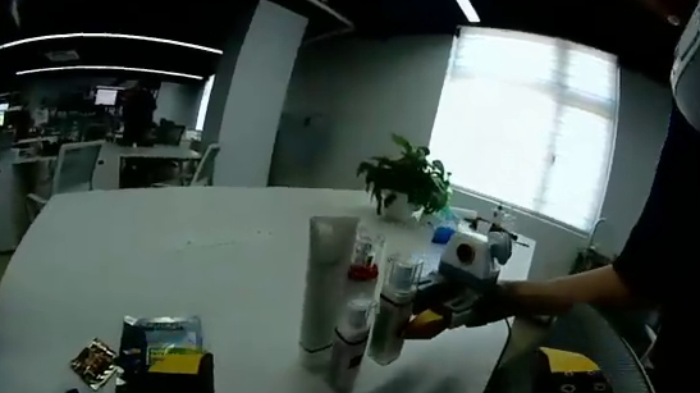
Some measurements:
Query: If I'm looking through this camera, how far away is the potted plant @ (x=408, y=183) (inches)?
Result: 42.4 in
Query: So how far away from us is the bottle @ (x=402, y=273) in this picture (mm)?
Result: 242 mm
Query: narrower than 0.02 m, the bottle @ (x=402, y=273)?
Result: no
